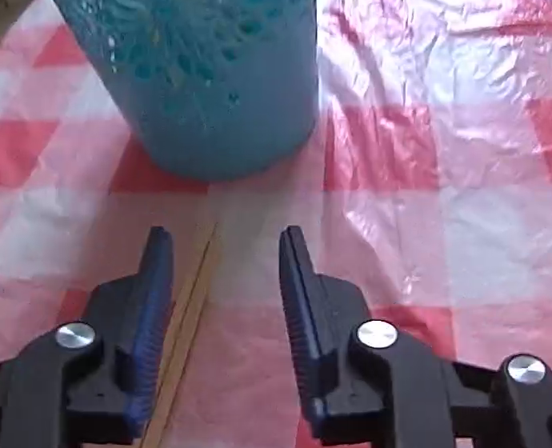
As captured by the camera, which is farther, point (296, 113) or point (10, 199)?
point (10, 199)

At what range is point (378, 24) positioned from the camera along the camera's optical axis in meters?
0.288

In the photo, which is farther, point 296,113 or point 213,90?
point 296,113

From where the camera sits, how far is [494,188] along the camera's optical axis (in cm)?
20.8

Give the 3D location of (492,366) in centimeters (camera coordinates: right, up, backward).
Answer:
(7.9, -5.5, -16.3)

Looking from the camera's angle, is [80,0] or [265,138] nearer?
[80,0]

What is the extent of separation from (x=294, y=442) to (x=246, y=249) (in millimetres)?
87

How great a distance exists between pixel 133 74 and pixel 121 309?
0.388ft

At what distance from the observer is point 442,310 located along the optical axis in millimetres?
180

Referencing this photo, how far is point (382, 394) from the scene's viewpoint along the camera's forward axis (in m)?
0.076

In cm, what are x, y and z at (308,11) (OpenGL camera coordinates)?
(1.5, 8.7, -19.0)

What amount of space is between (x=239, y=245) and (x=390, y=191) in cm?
7.1

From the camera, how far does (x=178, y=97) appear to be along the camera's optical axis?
188mm

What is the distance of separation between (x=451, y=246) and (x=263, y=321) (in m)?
0.082

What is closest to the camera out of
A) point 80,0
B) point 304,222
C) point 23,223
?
point 80,0

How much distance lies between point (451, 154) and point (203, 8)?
0.135 m

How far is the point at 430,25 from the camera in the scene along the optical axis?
28.0cm

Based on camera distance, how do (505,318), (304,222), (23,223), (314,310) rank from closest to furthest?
(314,310)
(505,318)
(304,222)
(23,223)

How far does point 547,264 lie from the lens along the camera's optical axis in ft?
0.594

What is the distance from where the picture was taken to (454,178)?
21.5cm

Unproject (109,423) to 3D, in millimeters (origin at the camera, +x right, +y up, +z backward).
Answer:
(-25, -33, -71)

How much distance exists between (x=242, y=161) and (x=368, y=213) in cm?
6.3

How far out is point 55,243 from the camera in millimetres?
227
